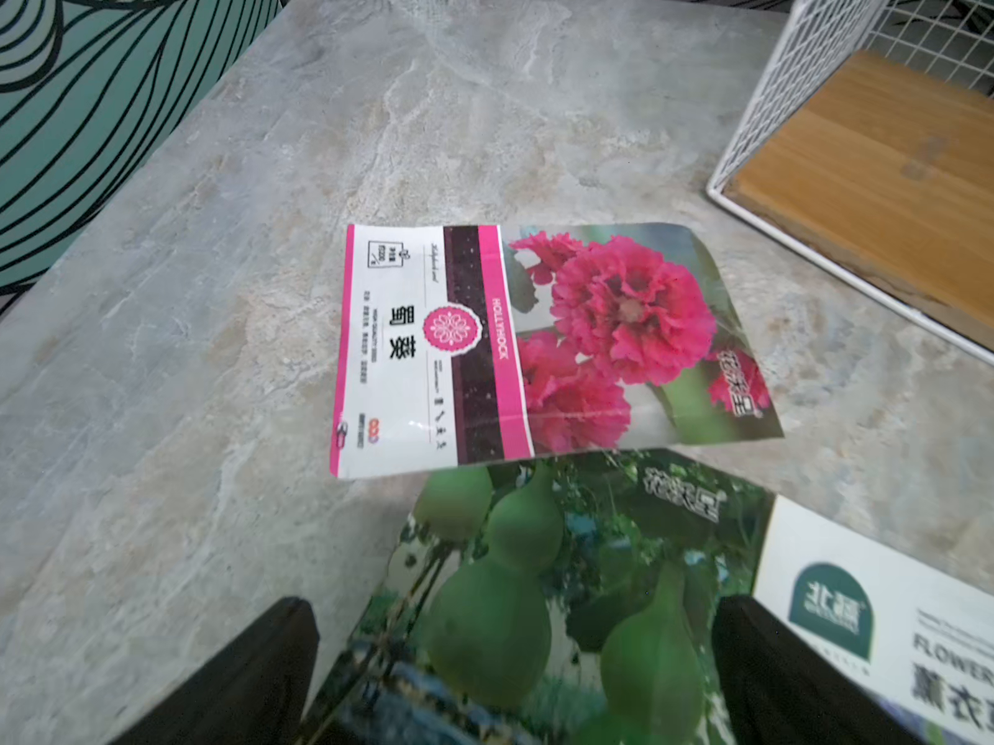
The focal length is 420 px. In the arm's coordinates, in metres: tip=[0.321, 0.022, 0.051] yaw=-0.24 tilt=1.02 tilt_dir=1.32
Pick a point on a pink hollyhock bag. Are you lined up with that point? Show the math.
Pink hollyhock bag: pixel (544, 347)
Spot straight below the gripper: (516, 623)
Gap right in the picture: about 0.013 m
Gap up in the picture: about 0.096 m
Picture right, in the arm's axes = (cos(yaw), sin(yaw)) = (cos(-0.24), sin(-0.24)) = (0.971, -0.238)
Picture up, in the arm's axes = (-sin(yaw), cos(yaw)) = (0.238, 0.971)
Move = gap right * picture right + gap up * picture up = 0.013 * (0.971, -0.238) + 0.096 * (0.238, 0.971) = (0.035, 0.090) m
Target = tip + move = (0.321, 0.022) + (0.035, 0.090) = (0.356, 0.112) m
Length of the move = sqrt(0.035^2 + 0.090^2) = 0.097 m
Lined up (within 0.02 m)? 0.097 >= 0.02, so no
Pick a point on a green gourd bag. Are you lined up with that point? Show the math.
Green gourd bag: pixel (558, 580)
Spot straight below the gripper: (516, 623)
Gap right in the picture: about 0.014 m
Gap up in the picture: about 0.012 m
Picture right, in the arm's axes = (cos(yaw), sin(yaw)) = (cos(-0.24), sin(-0.24)) = (0.971, -0.238)
Picture up, in the arm's axes = (-sin(yaw), cos(yaw)) = (0.238, 0.971)
Move = gap right * picture right + gap up * picture up = 0.014 * (0.971, -0.238) + 0.012 * (0.238, 0.971) = (0.016, 0.008) m
Target = tip + move = (0.321, 0.022) + (0.016, 0.008) = (0.337, 0.030) m
Length of the move = sqrt(0.016^2 + 0.008^2) = 0.018 m
Lined up (within 0.02 m)? 0.018 < 0.02, so yes
